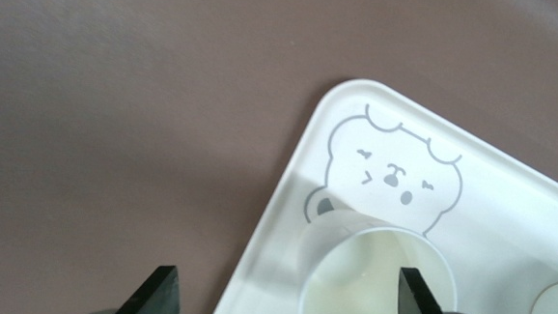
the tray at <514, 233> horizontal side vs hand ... Right
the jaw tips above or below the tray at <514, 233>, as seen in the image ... Below
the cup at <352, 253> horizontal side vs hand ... Right
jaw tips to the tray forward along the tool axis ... 4 inches
